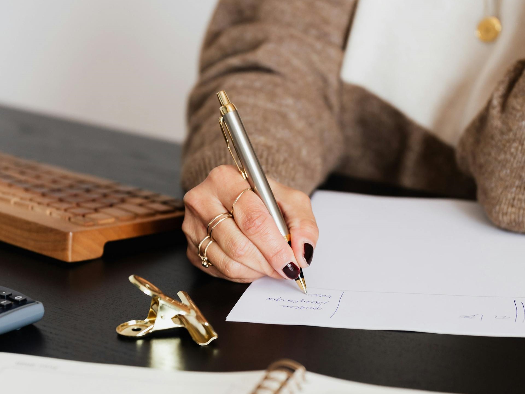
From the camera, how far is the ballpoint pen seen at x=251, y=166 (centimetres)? Approximately 50.5 cm
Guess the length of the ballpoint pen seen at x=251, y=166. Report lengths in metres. Approximately 0.133 m
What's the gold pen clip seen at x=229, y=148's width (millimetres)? Approximately 4 mm
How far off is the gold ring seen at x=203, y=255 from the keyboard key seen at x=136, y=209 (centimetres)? Approximately 8.6 cm
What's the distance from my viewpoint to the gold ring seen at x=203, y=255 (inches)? Approximately 20.4 in
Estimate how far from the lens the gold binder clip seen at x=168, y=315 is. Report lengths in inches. Approximately 17.2 in
